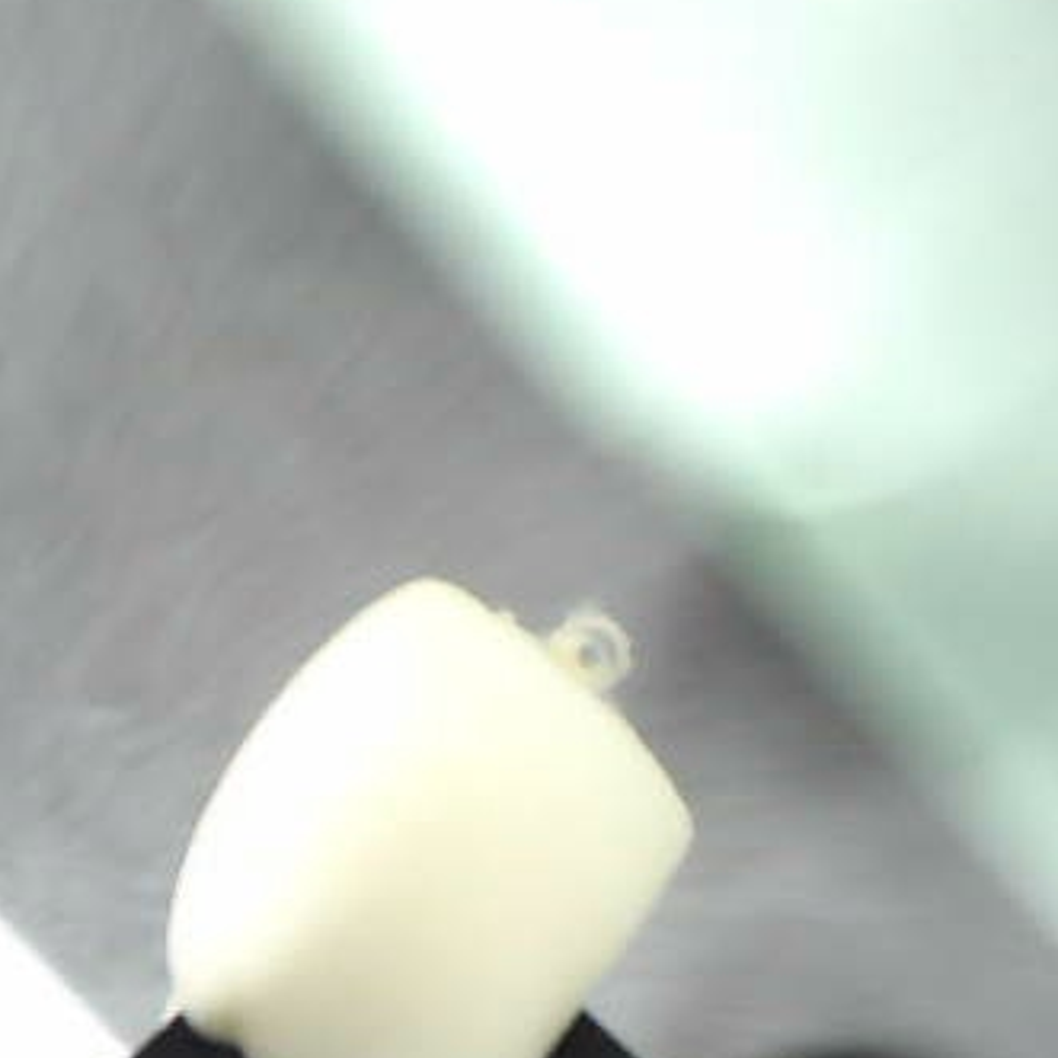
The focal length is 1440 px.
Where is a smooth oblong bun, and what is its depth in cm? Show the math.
Pixel: (442, 829)
Edge pixels: (187, 861), (561, 1035)
Apparent size = √((561 − 187)² + (1035 − 861)²) = 412 px
Real size ≈ 3.1 cm
Depth = focal length × real size / apparent size = 1440 × 3.1 / 412 = 10.8 cm
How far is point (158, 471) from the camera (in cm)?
23.6
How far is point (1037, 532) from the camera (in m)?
0.16
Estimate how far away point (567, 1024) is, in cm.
10.7
